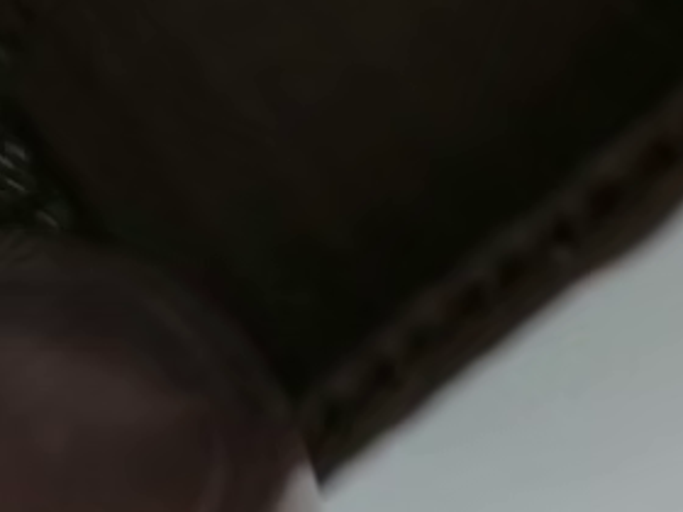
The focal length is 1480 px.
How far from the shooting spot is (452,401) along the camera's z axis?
1.194 feet

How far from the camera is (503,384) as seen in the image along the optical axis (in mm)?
360

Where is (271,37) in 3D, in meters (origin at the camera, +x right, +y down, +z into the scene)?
(-0.018, -0.055, 0.374)

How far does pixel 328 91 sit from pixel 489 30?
43mm

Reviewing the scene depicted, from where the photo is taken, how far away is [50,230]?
388 millimetres

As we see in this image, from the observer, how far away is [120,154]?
386mm

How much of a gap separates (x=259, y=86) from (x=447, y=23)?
50mm

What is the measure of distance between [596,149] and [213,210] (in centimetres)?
9.7

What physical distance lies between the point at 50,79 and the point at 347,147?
0.280 ft

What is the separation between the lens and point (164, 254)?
0.382 m

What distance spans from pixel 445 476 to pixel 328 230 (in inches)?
2.63

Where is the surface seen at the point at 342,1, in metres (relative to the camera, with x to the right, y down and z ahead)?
(0.000, -0.064, 0.370)

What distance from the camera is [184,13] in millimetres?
382

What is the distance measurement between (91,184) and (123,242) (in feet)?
0.059

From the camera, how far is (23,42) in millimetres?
394

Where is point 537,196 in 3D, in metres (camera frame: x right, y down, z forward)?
(0.047, -0.014, 0.356)

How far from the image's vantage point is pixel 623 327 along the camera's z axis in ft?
1.159

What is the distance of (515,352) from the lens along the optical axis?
14.15 inches
